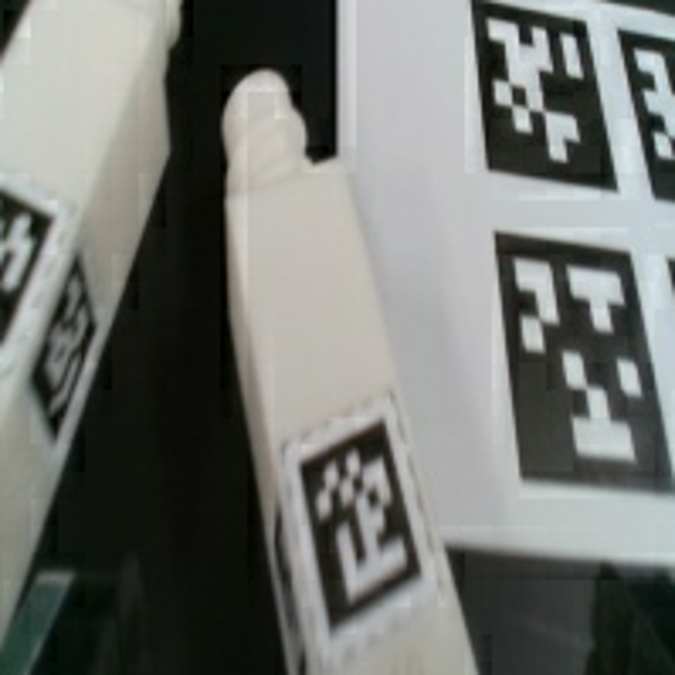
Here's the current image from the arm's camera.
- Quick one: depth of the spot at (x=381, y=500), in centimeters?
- 11.0 cm
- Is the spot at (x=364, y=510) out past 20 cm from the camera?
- nope
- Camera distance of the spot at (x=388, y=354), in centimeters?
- 12.1 cm
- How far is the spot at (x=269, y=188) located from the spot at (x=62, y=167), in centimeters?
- 4.7 cm
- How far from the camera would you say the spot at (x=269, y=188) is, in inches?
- 5.1 in
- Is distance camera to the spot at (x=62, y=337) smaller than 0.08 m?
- nope
